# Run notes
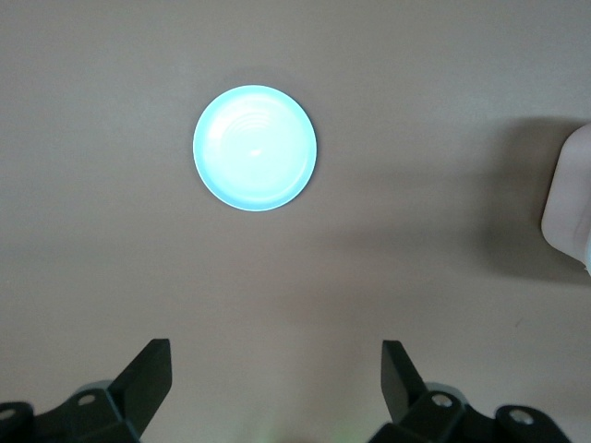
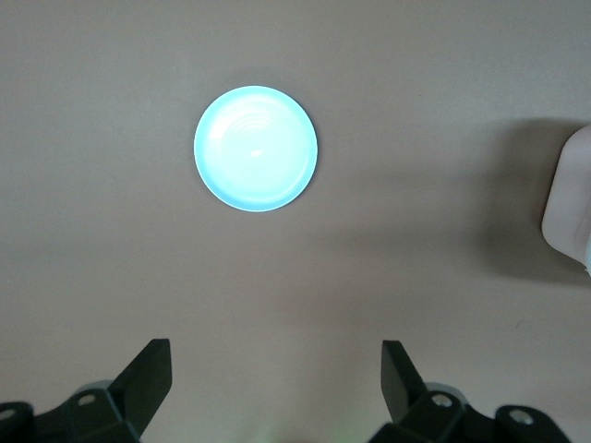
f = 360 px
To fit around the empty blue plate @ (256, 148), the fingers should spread 19 centimeters.
